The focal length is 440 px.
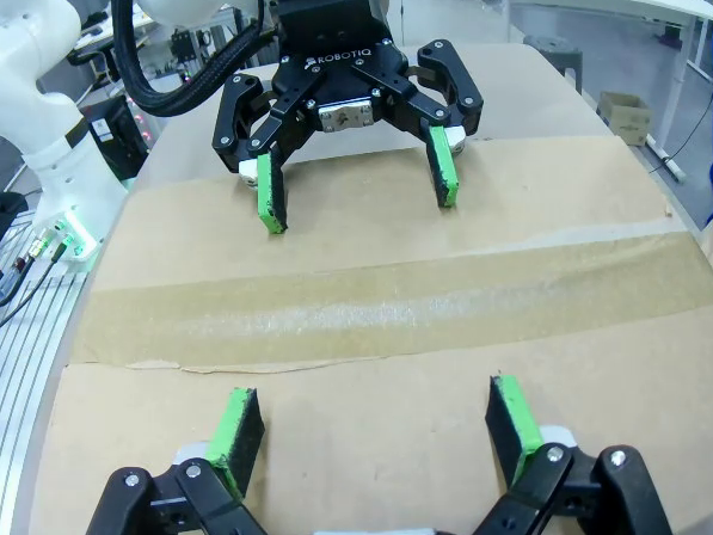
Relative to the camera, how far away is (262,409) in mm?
149

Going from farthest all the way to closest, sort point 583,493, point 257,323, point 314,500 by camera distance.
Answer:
point 257,323 > point 314,500 > point 583,493

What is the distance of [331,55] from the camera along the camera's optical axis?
0.755ft

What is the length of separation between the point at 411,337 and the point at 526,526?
9.2cm

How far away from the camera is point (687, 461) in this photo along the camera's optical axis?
111 mm

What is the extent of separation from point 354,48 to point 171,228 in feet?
0.477

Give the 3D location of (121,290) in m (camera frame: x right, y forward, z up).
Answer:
(-0.120, 0.200, -0.012)

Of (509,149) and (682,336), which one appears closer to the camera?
(682,336)

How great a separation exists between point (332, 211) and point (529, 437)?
0.479 ft

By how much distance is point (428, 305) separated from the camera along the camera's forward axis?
16.8 centimetres

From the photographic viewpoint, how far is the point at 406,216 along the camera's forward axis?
204 millimetres

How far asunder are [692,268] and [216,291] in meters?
0.223

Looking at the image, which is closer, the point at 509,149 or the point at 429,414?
the point at 429,414

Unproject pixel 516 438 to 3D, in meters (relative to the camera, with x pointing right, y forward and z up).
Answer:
(0.042, 0.103, -0.045)

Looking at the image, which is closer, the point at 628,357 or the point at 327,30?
the point at 628,357

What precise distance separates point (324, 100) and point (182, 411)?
0.550 feet

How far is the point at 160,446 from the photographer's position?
143 millimetres

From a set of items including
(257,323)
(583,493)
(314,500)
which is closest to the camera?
(583,493)

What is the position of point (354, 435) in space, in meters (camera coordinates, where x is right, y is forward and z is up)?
(-0.001, 0.138, -0.056)

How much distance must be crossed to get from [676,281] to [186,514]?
204 millimetres

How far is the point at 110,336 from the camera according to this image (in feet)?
0.595

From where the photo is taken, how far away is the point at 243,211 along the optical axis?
226 millimetres

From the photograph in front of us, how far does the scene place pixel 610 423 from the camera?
126 millimetres
